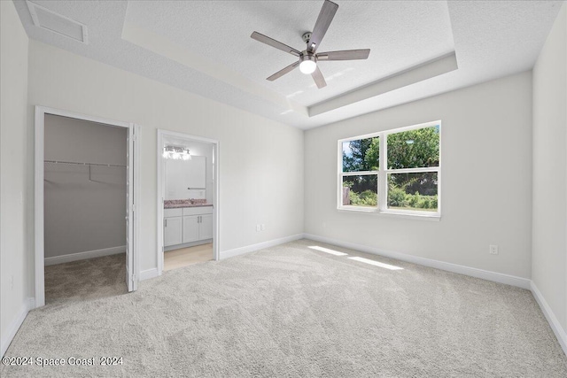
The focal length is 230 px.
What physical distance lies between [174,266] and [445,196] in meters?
4.21

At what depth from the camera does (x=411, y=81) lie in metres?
3.14

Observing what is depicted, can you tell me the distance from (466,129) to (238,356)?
3820 millimetres

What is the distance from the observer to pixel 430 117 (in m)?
3.57

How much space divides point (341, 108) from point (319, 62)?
1.18m

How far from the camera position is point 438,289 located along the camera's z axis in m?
2.78

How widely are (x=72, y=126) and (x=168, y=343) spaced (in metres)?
4.04

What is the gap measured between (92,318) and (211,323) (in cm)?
110

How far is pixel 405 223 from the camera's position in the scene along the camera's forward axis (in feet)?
12.6

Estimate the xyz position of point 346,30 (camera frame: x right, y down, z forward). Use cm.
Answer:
(65, -163, 240)

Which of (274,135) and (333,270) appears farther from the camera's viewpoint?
(274,135)

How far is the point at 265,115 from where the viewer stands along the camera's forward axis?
4.53 metres

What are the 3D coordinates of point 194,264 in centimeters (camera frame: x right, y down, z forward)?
(-140, 119, 369)

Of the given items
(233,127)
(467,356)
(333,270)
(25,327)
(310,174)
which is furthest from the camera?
(310,174)

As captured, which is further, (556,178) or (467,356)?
(556,178)

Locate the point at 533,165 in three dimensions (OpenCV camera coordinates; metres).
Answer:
(2.89, -0.27, 2.70)

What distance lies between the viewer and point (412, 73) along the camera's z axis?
3135 mm

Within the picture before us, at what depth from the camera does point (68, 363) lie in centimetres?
160

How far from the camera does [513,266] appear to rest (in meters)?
2.88

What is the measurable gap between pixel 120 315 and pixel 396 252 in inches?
151

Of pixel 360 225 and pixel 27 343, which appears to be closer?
pixel 27 343

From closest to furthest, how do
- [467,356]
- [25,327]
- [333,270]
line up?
[467,356] → [25,327] → [333,270]

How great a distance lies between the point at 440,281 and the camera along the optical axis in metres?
3.01
